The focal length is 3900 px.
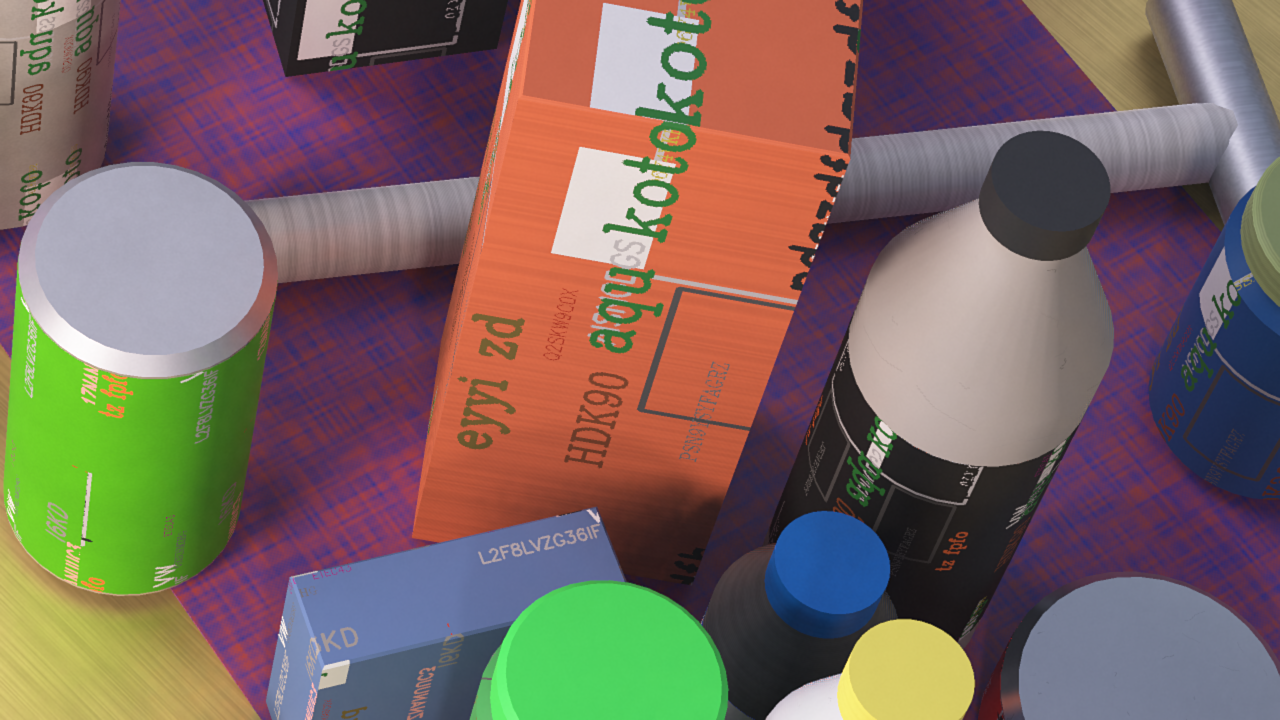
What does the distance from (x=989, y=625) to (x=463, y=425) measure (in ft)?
0.57

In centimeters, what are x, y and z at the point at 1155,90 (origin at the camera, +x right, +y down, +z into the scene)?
(16.4, -8.6, 123.7)

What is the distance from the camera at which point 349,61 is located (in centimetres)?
118.3

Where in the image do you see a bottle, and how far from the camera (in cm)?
[964,381], 98.0 cm

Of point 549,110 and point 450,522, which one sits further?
point 450,522

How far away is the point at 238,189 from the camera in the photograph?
45.52 inches

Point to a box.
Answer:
[635,264]

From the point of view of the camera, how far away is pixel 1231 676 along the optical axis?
1.08m

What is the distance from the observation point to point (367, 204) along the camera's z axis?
1130 millimetres

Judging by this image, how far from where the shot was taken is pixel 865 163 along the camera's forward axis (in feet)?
3.83

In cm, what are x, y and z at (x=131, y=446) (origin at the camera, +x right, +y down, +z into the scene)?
(-13.1, 2.2, 100.6)

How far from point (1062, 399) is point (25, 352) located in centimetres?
26.6

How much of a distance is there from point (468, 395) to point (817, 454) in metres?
0.10

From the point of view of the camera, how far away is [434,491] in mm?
1080

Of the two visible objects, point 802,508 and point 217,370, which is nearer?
point 217,370

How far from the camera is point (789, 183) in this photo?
94.4 cm

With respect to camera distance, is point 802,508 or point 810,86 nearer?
point 810,86

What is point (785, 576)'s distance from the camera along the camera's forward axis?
3.233 ft

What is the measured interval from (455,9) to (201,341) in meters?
0.23
